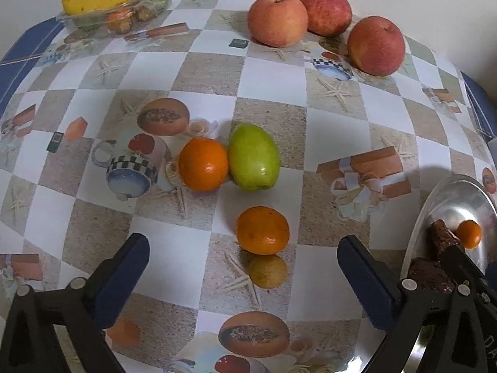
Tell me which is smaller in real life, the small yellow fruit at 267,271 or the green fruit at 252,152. The small yellow fruit.
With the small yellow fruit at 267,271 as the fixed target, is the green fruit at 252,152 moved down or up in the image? Down.
